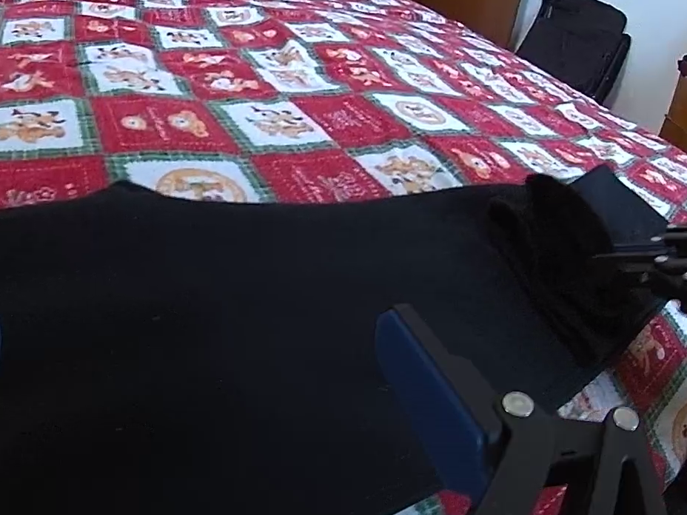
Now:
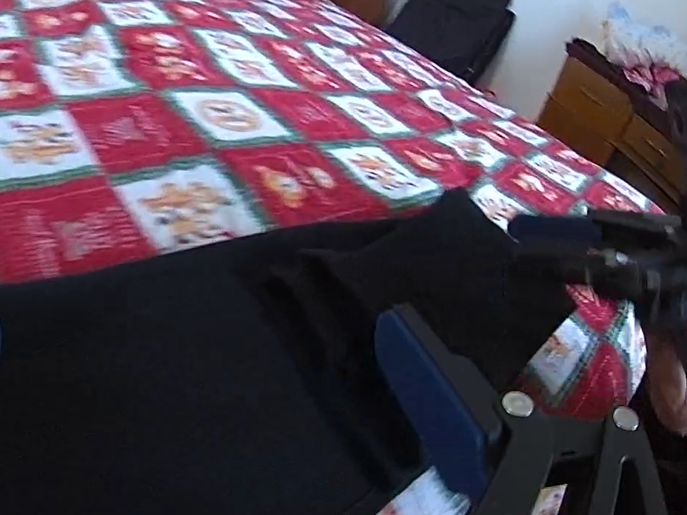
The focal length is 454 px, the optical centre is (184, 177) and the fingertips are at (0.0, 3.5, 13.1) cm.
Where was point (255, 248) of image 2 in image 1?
[473, 195]
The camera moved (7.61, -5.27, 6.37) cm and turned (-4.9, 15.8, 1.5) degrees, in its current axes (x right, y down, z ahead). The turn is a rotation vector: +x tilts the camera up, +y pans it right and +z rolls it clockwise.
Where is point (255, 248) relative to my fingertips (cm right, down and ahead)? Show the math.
In image 1: (473, 195)
Lens distortion: significant, but it mostly cancels in the depth
Corrected for the turn = (473, 195) rotated by (4.9, -15.8, -1.5) degrees = (320, 151)
Parallax in y = 151 - 248 = -97 px
Pixels from centre = 151 - 177 = -26 px
Depth = (focal length × move down - pixels from centre × move ahead) / parallax = (454 × (-5.27) - (-26) × 6.37) / (-97) = (-2392.58 - (-165.62)) / (-97) = -2226.96 / (-97) = 23.0 cm
Right of the camera = (x - centre x) × depth / focal length = (255 - 184) × 23.0 / 454 = 3.6 cm
Down from the camera = (y - centre y) × depth / focal length = (248 - 177) × 23.0 / 454 = 3.6 cm
From the fingertips = (right, down, depth) - fingertips = (3.6, 3.6, 23.0) - (0.0, 3.5, 13.1) = (3.6, 0.1, 9.9) cm
Would closing now pinch that exact spot? no
